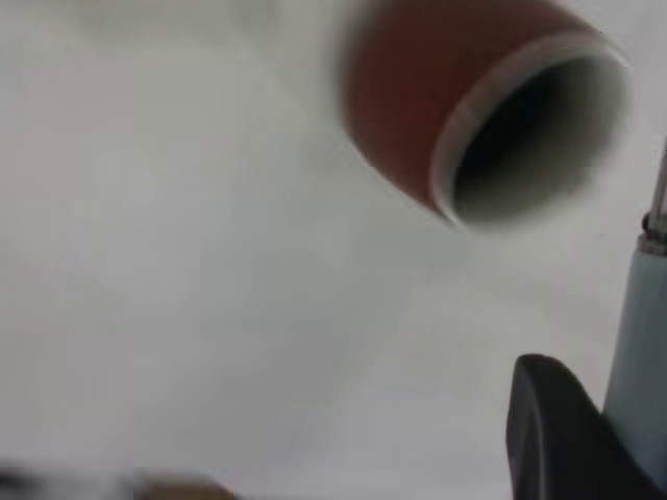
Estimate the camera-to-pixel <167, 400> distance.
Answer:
Around 14.3 inches.
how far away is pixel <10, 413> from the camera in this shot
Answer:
Around 12.8 inches.
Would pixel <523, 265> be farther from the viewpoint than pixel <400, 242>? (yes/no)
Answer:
Yes.
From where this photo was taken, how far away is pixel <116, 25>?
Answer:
Around 9.3 inches.
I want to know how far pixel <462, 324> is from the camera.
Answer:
Around 17.2 inches.
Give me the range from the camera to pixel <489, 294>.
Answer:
Around 16.8 inches.
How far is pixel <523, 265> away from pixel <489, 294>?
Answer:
Around 1.2 inches.
